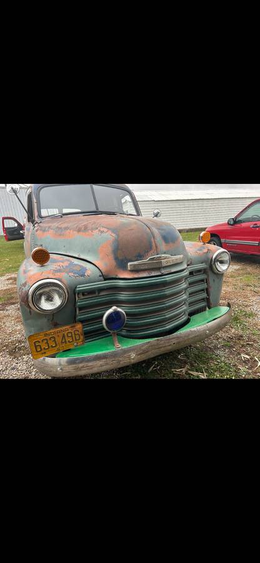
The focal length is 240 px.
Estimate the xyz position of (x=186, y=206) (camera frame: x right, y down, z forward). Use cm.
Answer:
(425, -561, 1817)

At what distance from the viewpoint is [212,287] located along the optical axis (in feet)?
10.2

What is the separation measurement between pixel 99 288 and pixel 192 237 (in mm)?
12316

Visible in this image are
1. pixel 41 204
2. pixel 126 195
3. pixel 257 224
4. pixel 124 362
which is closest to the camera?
pixel 124 362

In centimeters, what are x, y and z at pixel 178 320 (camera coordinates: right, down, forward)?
(51, 41, 252)

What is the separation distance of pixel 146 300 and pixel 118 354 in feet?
1.90

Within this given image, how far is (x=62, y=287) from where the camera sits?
2021 mm

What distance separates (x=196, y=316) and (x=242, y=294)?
283 cm

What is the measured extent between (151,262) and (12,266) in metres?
7.60

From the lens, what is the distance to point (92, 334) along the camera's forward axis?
2240 mm

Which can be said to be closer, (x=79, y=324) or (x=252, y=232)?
(x=79, y=324)

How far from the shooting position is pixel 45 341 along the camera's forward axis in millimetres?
1989

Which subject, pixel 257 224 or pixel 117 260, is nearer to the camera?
pixel 117 260

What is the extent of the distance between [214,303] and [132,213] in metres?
2.05

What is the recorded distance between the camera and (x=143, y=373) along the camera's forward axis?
2857 mm

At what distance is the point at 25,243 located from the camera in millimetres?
4297

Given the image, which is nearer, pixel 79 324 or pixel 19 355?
pixel 79 324

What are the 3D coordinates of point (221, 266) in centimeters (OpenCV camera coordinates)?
(119, -19, 314)

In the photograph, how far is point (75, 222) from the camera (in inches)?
114

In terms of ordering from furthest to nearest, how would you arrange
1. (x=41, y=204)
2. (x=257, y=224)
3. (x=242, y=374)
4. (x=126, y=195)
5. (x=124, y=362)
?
(x=257, y=224) > (x=126, y=195) > (x=41, y=204) > (x=242, y=374) > (x=124, y=362)

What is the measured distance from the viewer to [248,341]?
349 centimetres

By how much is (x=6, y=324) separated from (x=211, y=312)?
3.47 m

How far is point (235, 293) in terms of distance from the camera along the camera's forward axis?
523cm
